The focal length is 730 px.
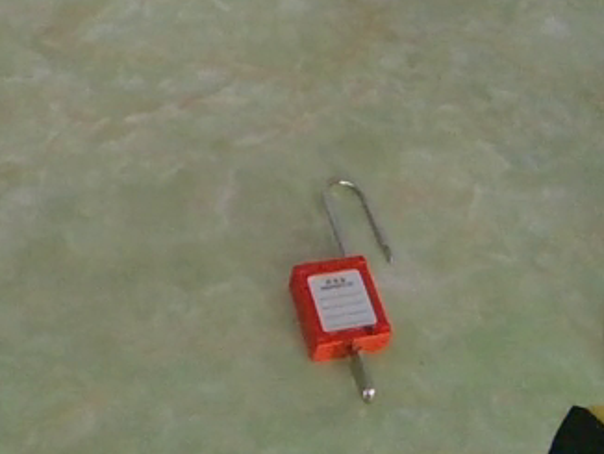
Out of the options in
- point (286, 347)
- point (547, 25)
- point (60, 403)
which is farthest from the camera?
point (547, 25)

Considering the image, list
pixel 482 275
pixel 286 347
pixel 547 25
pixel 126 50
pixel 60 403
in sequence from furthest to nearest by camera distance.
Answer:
pixel 547 25 → pixel 126 50 → pixel 482 275 → pixel 286 347 → pixel 60 403

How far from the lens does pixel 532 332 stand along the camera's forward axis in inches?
15.74

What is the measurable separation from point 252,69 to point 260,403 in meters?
0.221

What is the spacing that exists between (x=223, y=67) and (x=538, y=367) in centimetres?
25.4

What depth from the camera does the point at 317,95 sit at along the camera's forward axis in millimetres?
467

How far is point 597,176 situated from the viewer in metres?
0.463

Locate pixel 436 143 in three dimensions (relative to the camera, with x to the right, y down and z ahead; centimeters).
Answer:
(8.1, -5.2, 46.0)

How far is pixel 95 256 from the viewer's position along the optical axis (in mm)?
384

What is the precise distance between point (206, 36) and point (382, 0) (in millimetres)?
133

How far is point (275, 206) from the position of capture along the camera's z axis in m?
0.418

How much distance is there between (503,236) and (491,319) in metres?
0.054

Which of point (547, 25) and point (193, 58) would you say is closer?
point (193, 58)

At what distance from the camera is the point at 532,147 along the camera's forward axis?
468mm

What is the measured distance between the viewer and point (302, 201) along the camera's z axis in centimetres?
42.3

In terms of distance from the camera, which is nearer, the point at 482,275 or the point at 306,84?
the point at 482,275

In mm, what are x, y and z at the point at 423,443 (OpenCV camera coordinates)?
(55, 101, 360)

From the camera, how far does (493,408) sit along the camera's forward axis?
1.228 ft

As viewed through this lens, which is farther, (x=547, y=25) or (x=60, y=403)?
(x=547, y=25)

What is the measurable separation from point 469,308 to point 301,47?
204 mm

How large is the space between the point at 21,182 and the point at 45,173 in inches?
0.58

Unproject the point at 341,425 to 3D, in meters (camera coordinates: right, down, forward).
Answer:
(0.018, 0.093, 0.358)

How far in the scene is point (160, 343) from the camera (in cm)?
36.4
